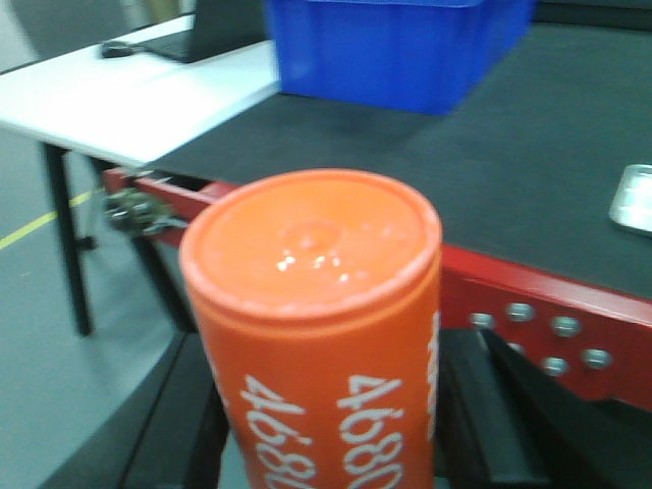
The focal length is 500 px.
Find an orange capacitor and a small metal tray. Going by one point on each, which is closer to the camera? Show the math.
Orange capacitor: pixel (321, 326), depth ≈ 7.5 cm
Small metal tray: pixel (634, 199), depth ≈ 56.5 cm
Depths: 7.5 < 56.5
Closer: orange capacitor
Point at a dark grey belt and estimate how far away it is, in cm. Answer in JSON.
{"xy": [448, 153], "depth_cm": 69.7}
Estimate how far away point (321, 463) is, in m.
0.090
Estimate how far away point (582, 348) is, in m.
0.461
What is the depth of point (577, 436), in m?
0.074
